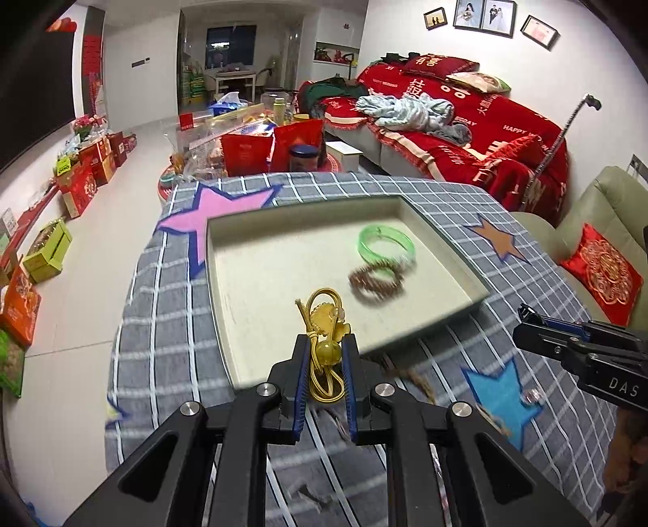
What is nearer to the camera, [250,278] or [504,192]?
[250,278]

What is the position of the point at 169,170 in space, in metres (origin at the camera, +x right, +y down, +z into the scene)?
(-0.649, -0.439, 0.810)

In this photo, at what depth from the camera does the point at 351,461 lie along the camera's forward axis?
0.151 meters

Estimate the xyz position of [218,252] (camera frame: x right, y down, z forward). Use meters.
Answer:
(-0.131, -0.031, 0.280)

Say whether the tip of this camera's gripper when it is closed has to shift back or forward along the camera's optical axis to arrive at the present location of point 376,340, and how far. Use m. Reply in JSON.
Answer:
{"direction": "forward", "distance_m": 0.095}

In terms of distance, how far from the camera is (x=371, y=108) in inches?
56.73

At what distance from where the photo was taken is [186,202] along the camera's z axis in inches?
13.59

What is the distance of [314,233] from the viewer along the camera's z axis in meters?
0.323

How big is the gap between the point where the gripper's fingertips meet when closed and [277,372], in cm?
4.8

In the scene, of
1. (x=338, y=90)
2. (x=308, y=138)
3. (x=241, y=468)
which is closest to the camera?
(x=241, y=468)

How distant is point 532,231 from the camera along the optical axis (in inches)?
22.95

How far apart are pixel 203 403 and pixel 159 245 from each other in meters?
0.224

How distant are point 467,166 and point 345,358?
126.3 centimetres

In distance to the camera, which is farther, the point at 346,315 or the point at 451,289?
the point at 451,289

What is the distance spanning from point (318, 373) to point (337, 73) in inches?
199.10

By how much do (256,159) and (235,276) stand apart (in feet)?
1.757

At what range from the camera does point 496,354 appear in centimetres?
22.8

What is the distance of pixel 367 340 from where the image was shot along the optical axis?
0.740 feet

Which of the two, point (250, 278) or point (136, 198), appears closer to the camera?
point (250, 278)

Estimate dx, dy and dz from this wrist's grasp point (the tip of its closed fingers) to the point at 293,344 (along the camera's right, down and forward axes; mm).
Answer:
(-30, 24, 84)

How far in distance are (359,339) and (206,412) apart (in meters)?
0.174

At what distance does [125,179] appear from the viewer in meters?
1.529

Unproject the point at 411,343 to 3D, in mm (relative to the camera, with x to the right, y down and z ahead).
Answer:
(83, 64, 230)

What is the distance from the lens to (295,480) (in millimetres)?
137

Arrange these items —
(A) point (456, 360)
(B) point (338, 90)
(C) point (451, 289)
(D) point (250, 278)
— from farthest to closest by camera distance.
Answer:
(B) point (338, 90) → (C) point (451, 289) → (D) point (250, 278) → (A) point (456, 360)

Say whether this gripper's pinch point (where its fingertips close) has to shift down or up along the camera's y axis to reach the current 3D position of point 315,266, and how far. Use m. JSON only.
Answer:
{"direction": "up", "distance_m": 0.048}

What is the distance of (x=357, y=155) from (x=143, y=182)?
1.691 meters
